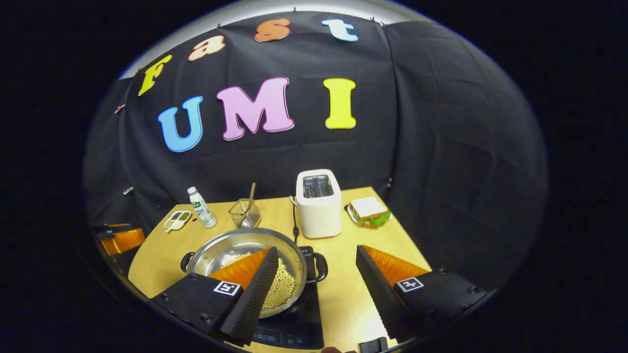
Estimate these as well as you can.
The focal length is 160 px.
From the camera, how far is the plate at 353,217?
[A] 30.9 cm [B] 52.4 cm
B
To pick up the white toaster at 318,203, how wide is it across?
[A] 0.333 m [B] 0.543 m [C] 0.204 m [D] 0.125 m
D
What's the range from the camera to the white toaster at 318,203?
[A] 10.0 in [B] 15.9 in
B
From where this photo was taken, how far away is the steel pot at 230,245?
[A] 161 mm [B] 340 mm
B
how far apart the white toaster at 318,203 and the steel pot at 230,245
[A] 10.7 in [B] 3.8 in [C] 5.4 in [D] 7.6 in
A
